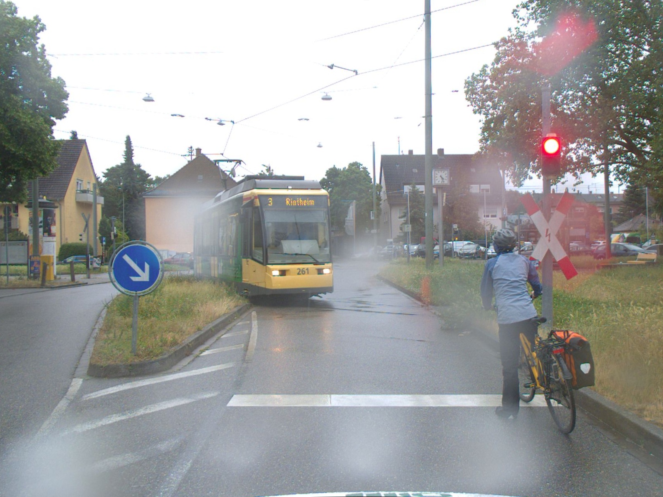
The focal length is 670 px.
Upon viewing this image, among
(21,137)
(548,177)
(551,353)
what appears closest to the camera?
(551,353)

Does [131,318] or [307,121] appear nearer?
[131,318]

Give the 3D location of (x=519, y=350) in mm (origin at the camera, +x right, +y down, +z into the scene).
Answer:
(1678, 870, 5911)

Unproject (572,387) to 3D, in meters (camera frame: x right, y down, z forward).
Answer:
(2.00, 1.10, 5.47)

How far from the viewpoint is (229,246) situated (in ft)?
29.4

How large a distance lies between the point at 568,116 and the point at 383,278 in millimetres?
13867

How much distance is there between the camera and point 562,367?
5313 mm

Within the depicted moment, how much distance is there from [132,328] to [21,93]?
2263cm

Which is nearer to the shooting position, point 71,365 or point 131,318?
point 71,365

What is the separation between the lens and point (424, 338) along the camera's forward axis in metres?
10.5

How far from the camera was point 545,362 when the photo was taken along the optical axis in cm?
580

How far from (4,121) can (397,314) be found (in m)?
22.1

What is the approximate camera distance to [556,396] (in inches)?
217

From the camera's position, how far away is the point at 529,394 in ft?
21.1

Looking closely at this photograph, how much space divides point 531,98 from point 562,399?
89.2 ft

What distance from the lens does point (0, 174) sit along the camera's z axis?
31983 mm

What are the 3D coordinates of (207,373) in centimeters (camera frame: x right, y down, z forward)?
(-157, 151, 861)

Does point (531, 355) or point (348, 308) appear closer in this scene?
point (531, 355)

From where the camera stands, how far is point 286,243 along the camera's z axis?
697 inches

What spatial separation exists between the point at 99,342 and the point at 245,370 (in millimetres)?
2820

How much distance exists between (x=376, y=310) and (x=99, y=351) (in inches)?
314

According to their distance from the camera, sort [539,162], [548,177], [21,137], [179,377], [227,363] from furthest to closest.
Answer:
[548,177] → [539,162] → [21,137] → [227,363] → [179,377]

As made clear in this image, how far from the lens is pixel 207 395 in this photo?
868 centimetres
